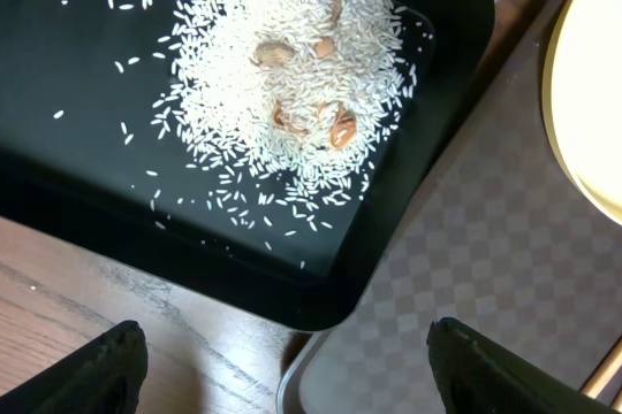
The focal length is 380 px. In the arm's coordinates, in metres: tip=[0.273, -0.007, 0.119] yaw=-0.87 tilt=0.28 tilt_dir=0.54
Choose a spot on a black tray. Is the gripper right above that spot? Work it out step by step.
Black tray: at (14, 58)
Where the gripper would land: (273, 226)
Offset right in the picture ~ -0.139 m
Offset up in the picture ~ 0.091 m
Picture right, in the arm's axes = (cos(yaw), sin(yaw)) = (cos(-0.87), sin(-0.87)) = (0.645, -0.764)
Picture up, in the arm's axes = (-sin(yaw), cos(yaw)) = (0.764, 0.645)
Move = offset right * picture right + offset up * picture up = -0.139 * (0.645, -0.764) + 0.091 * (0.764, 0.645) = (-0.020, 0.165) m
Goal = tip + move = (0.273, -0.007) + (-0.020, 0.165) = (0.253, 0.158) m
Distance to move = sqrt((-0.020)**2 + 0.165**2) = 0.166 m
Lined up (within 0.02 m)? 0.166 >= 0.02, so no
